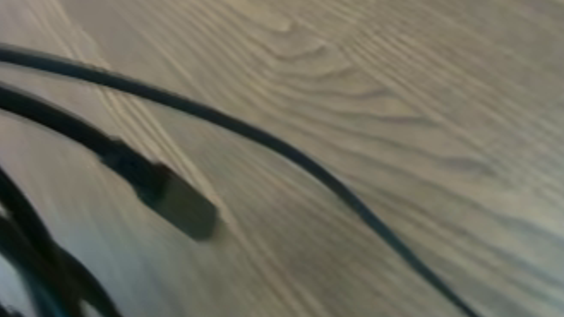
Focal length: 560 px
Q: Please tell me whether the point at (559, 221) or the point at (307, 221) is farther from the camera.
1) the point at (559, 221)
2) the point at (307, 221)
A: 2
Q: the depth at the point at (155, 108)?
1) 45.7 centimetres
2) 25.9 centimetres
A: 1
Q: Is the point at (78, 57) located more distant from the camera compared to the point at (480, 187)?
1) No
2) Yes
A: 2
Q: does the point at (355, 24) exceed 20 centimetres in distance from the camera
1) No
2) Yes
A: 2
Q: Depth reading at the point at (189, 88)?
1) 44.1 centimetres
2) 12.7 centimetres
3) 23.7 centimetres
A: 1
